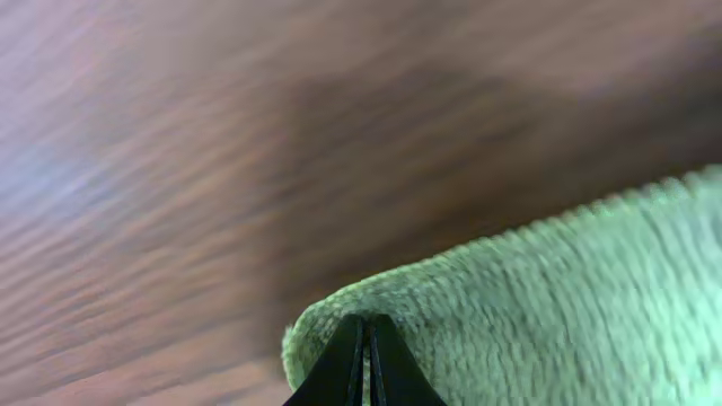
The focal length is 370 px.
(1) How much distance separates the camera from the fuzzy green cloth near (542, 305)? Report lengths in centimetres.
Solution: 8.9
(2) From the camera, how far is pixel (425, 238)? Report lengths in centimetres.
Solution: 9.3
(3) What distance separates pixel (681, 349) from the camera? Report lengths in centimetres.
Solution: 8.1
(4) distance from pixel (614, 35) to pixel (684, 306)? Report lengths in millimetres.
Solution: 62
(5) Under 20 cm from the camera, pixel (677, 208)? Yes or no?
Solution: yes
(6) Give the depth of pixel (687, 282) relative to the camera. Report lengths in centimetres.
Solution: 8.0
